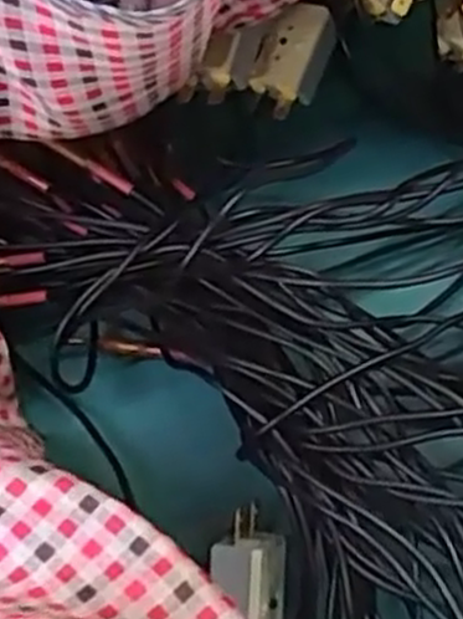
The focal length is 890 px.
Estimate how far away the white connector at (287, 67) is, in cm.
36.5
